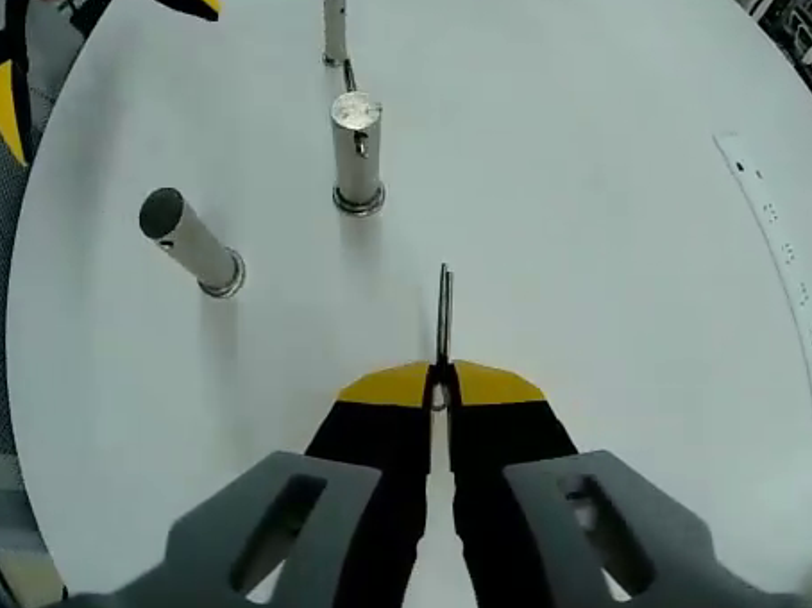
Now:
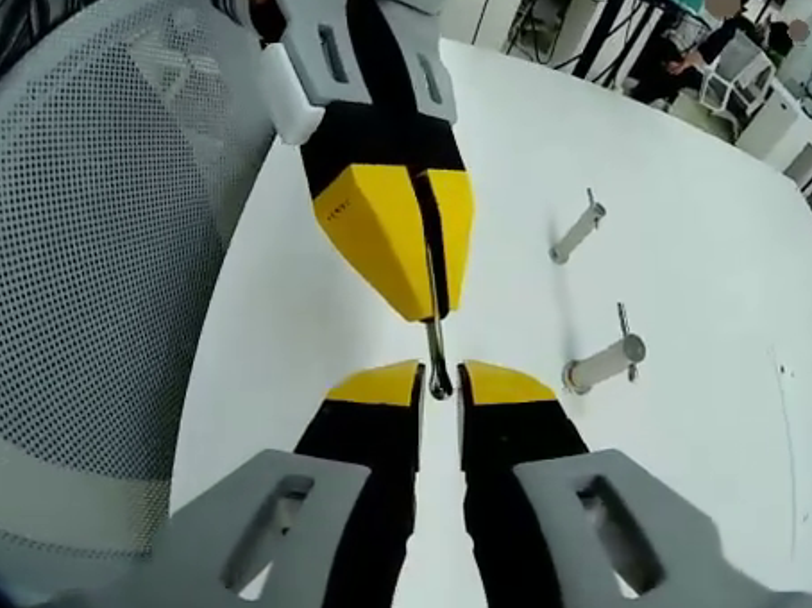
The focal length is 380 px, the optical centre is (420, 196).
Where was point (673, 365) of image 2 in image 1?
[541, 161]
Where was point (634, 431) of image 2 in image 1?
[479, 261]
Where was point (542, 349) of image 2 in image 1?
[306, 166]
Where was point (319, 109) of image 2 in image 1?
moved
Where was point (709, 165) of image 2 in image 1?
out of view
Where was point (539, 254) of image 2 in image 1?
[310, 66]
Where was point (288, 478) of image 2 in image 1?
on the gripper
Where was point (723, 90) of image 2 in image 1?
out of view
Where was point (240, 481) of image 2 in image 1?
on the gripper
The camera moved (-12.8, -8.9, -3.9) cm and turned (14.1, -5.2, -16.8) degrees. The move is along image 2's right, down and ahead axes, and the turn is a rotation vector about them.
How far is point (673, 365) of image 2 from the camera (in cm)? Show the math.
In image 1: (541, 161)
Lens distortion: too large to triangulate
Estimated depth: about 24.7 cm
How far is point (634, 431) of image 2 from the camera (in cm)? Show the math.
In image 1: (479, 261)
Lens distortion: too large to triangulate
Estimated depth: about 20.5 cm
